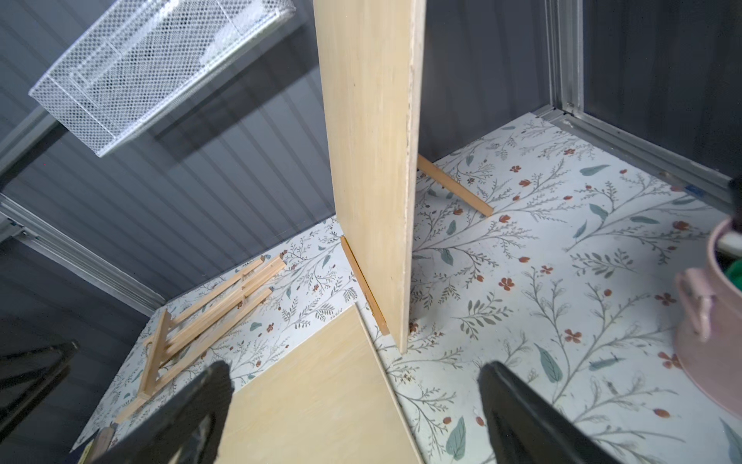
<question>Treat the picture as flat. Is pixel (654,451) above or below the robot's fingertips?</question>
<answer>below</answer>
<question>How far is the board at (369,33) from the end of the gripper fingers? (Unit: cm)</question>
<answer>approx 21.1 centimetres</answer>
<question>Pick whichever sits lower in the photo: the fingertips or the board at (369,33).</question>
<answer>the fingertips</answer>
